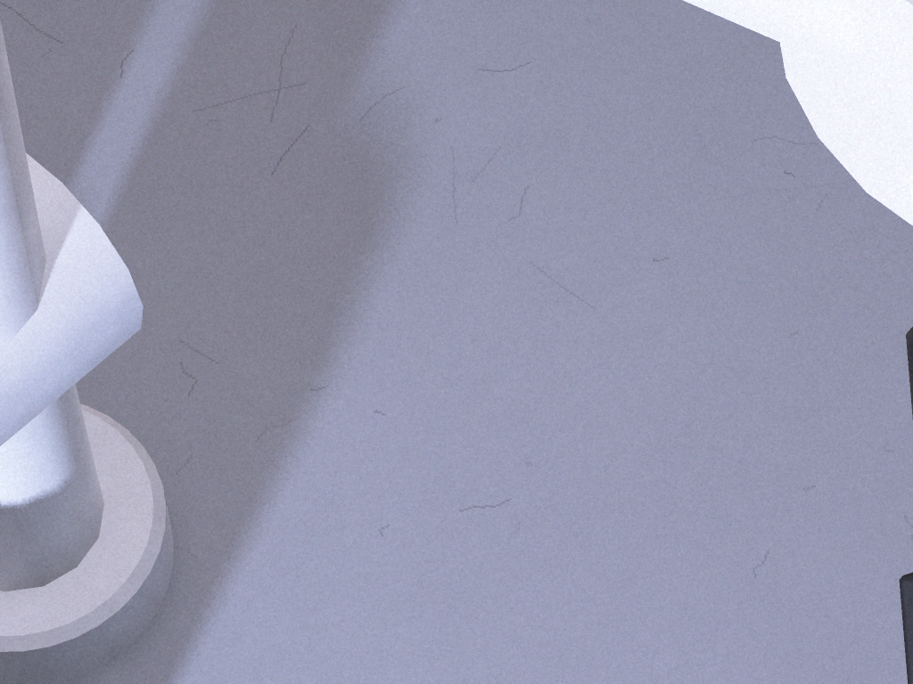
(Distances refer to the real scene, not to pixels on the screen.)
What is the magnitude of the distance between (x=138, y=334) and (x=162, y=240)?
4.2 cm

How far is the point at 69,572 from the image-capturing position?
1145 millimetres

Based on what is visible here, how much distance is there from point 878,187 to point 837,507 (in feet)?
1.378

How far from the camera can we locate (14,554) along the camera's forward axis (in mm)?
1121

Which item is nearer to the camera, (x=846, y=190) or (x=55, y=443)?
(x=55, y=443)

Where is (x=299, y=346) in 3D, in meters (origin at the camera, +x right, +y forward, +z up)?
(-0.058, 1.233, -0.001)

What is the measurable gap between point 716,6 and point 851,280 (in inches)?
19.64

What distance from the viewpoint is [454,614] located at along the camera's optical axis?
1.171 metres

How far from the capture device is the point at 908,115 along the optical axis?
75.1 centimetres

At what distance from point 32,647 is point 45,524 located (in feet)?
0.159

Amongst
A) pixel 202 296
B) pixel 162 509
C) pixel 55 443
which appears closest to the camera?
pixel 55 443

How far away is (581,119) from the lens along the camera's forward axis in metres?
1.285

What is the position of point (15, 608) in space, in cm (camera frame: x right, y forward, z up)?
(-15.1, 113.8, -9.1)

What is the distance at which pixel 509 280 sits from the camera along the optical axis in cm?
124.6

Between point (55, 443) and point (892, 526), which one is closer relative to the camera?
point (55, 443)

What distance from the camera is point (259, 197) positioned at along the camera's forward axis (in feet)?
4.165

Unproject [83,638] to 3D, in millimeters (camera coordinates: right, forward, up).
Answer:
(-128, 1139, -101)

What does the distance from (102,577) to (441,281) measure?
18.7 cm

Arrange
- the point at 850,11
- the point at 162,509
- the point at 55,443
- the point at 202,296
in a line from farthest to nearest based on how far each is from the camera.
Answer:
the point at 202,296
the point at 162,509
the point at 55,443
the point at 850,11

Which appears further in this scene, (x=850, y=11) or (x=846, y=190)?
(x=846, y=190)

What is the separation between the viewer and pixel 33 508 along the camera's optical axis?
1101 mm

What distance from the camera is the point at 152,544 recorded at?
115.1cm

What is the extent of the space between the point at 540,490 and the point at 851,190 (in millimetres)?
176
